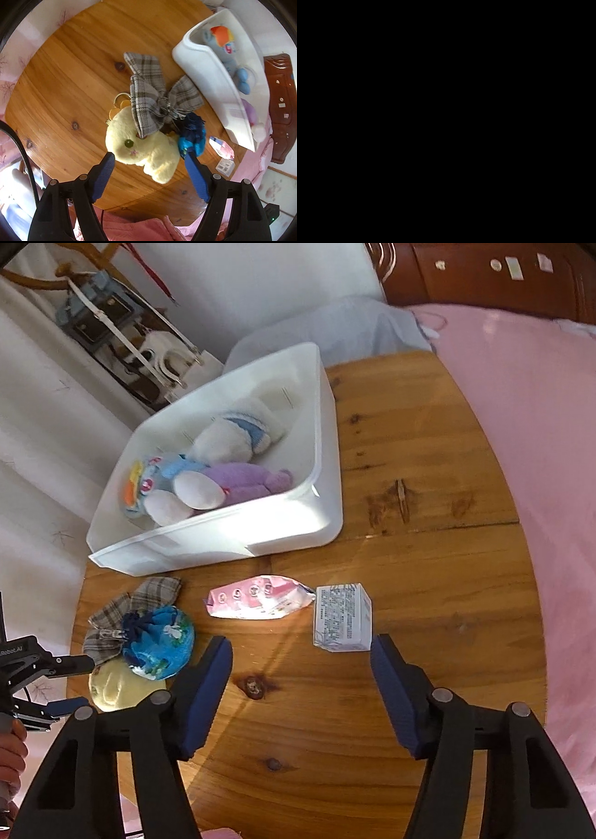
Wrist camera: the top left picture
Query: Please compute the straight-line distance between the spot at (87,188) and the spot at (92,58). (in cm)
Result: It's about 14.1 centimeters.
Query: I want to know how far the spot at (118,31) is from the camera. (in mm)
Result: Roughly 124 millimeters.
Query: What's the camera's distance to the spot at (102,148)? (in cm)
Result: Around 14.8 centimeters.
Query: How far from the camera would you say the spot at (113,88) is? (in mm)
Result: About 144 millimeters.
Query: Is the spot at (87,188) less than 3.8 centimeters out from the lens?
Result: No
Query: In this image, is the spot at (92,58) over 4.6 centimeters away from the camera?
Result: Yes
